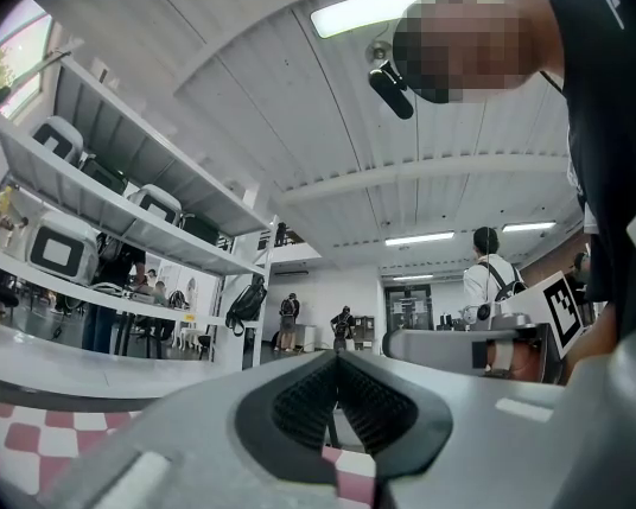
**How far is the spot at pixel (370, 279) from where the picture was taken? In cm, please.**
Roughly 480.5 centimeters

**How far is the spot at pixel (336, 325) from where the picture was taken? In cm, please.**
Roughly 401.9 centimeters

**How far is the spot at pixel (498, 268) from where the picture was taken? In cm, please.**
Roughly 74.3 centimeters

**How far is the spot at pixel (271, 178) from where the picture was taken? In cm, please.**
Roughly 234.8 centimeters

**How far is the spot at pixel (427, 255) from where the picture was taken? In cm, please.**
Roughly 432.4 centimeters

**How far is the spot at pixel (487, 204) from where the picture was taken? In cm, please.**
Roughly 223.0 centimeters

